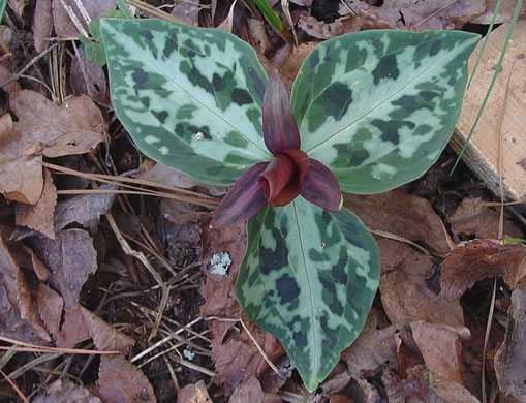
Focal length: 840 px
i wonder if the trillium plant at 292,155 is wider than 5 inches Yep.
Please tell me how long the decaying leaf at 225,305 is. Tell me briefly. Around 3.0 inches long.
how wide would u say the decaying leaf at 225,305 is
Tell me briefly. I'd estimate 1.5 inches.
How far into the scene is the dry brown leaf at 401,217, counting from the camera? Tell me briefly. Looks like 16.8 inches.
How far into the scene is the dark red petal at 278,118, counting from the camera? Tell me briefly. I'd estimate 14.0 inches.
